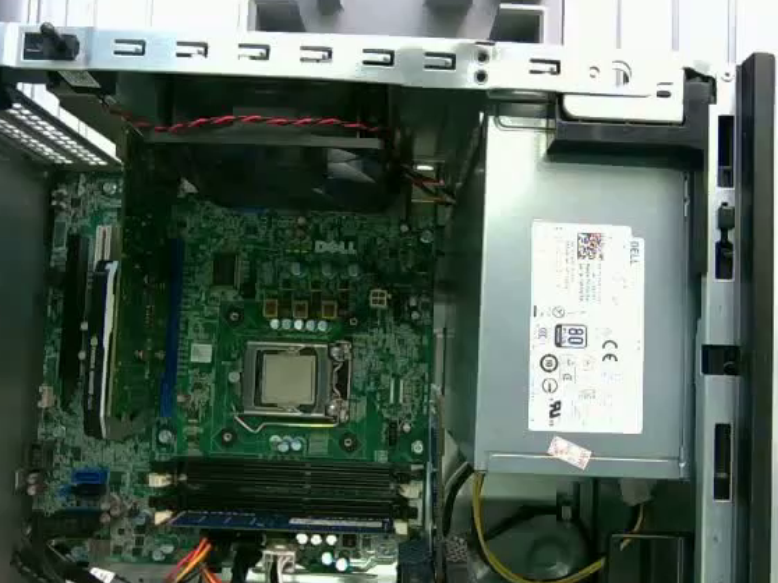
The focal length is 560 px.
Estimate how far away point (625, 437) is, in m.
0.20
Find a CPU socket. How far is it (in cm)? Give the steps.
Position in the image: (290, 380)
Edge pixels: (243, 382), (349, 382)
Apparent size = 349 - 243 = 106 px
Physical size ≈ 6.5 cm
Depth = focal length · physical size / apparent size = 560 · 6.5 / 106 = 34.3 cm
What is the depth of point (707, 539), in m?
0.19
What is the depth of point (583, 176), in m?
0.21
